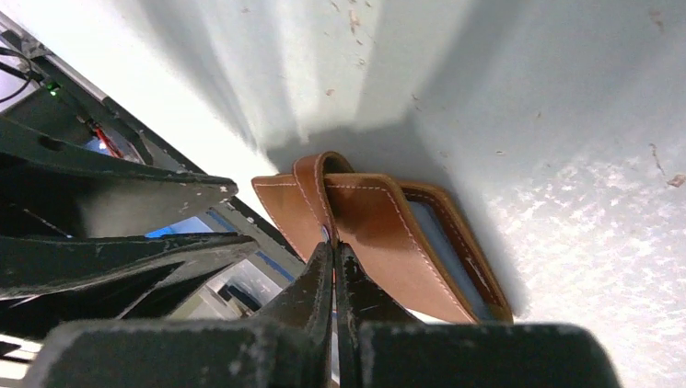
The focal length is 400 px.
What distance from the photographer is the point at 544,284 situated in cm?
12.2

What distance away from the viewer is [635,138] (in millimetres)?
73

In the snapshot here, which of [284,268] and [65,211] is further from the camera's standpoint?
[284,268]

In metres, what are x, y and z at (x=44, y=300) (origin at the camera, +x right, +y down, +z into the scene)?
(-0.105, 0.037, 0.135)

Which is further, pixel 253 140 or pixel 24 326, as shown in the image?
pixel 253 140

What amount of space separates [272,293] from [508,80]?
423 mm

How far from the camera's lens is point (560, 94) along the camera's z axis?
0.250 feet

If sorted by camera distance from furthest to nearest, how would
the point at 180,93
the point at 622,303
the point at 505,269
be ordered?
the point at 180,93
the point at 505,269
the point at 622,303

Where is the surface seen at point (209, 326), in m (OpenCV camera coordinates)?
(-0.012, 0.012, 0.034)

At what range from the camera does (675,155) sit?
71 millimetres

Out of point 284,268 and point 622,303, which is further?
point 284,268

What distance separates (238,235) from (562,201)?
131mm

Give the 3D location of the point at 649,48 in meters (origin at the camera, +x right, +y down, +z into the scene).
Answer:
(0.047, -0.023, 0.062)

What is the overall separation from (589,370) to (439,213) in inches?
3.52

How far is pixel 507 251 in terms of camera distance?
0.12 m

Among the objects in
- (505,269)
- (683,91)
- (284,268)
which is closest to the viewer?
(683,91)

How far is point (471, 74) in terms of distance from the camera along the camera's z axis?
86mm

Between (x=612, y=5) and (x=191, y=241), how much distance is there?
15.1 cm

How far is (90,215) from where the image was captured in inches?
6.76

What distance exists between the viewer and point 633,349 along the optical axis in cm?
11.6

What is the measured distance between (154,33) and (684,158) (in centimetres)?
19.0

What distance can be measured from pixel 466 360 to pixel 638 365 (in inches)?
4.89

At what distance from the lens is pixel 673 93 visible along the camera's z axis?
6.4 cm
